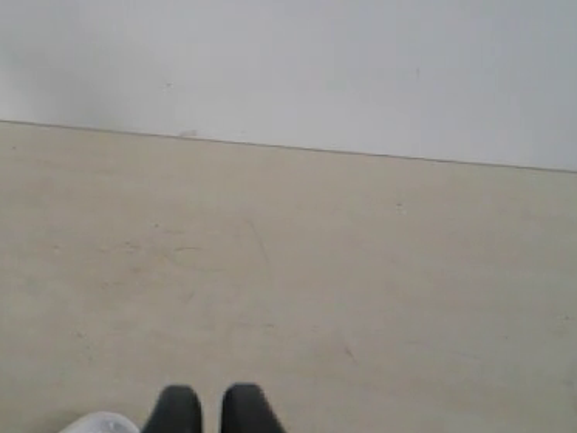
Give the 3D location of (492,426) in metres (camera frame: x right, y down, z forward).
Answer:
(0.145, 0.150, 0.560)

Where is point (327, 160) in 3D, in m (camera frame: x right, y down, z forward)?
(0.037, -0.055, 0.751)

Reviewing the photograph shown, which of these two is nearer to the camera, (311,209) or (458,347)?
(458,347)

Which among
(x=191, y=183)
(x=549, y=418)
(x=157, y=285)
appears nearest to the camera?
(x=549, y=418)

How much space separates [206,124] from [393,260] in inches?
9.12

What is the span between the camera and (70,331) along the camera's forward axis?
623mm

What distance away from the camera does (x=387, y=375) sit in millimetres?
589

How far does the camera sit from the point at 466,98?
678 millimetres

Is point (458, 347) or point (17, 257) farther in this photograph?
point (17, 257)

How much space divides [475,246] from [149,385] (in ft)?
0.99

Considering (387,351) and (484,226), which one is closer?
(387,351)

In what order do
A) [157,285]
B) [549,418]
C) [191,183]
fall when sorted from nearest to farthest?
[549,418]
[157,285]
[191,183]

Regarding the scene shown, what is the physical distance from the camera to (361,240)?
68.1 centimetres

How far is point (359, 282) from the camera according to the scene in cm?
65.0

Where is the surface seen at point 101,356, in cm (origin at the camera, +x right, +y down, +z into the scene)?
(-15.1, 11.4, 60.6)

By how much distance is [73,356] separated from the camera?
607mm

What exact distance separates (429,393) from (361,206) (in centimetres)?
19.5

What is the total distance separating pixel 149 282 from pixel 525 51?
361mm

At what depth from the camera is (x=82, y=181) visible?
0.74m

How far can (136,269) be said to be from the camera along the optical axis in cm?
66.6

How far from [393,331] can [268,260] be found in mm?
125

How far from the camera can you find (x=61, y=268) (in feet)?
2.20

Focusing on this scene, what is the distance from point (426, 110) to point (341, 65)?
0.288ft
